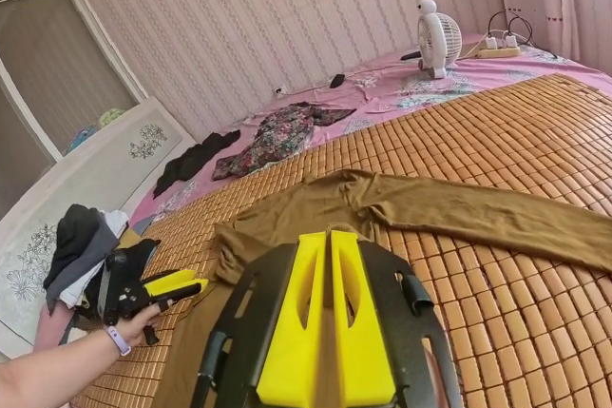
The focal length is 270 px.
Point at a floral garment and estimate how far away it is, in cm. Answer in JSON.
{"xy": [281, 134], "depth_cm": 93.4}
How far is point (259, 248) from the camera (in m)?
0.574
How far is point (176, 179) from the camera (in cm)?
141.7
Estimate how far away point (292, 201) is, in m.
0.662
